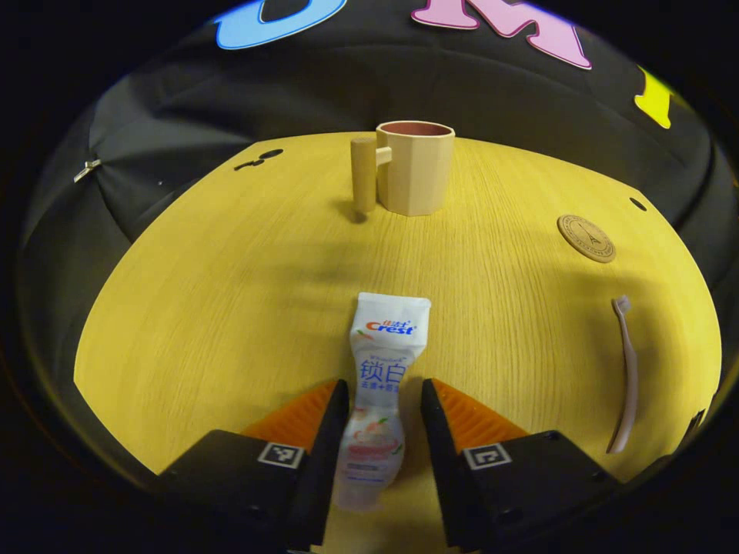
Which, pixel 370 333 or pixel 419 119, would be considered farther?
pixel 419 119

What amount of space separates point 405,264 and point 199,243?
24.7 centimetres

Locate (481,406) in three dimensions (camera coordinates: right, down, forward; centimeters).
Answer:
(5.6, 7.5, 10.0)

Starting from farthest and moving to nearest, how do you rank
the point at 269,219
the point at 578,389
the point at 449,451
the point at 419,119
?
the point at 419,119 → the point at 269,219 → the point at 578,389 → the point at 449,451

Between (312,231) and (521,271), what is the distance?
0.203 metres

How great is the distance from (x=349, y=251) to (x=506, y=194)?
22.4cm

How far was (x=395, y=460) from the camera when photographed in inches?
3.63

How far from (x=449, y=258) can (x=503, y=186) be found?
0.185m

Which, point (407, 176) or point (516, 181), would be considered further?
point (516, 181)

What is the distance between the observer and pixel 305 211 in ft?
0.865

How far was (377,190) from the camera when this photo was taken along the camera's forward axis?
250 mm

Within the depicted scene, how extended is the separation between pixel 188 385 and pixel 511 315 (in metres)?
0.267

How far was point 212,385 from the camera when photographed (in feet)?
0.469

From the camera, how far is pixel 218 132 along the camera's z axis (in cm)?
42.2

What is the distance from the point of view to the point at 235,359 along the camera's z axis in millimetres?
157

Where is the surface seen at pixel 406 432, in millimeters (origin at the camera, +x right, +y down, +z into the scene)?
(21, 107, 120)

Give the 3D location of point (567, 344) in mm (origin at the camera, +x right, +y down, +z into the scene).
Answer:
(156, 60, 141)

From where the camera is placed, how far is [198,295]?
7.82 inches

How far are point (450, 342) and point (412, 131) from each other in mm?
236

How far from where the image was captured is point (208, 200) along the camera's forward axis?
0.321 meters

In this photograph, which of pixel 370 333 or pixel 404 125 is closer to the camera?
pixel 370 333

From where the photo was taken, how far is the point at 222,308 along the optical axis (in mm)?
188

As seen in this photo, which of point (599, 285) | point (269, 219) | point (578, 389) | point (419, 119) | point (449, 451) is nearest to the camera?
point (449, 451)
